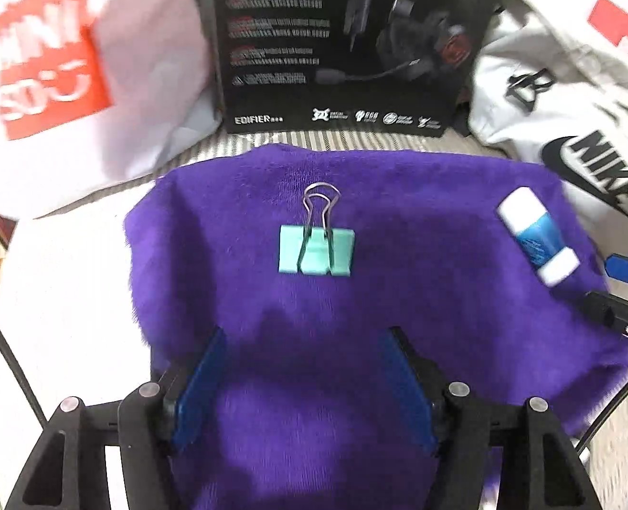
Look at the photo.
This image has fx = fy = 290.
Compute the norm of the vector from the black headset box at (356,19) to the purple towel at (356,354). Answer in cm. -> around 22 centimeters
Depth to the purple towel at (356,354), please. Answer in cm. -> around 15 centimeters
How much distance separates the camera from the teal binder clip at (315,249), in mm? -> around 162 millimeters
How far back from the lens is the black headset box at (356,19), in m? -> around 0.15 meters
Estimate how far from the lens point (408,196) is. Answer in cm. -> around 20 centimeters
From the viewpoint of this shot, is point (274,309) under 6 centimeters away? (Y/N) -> N
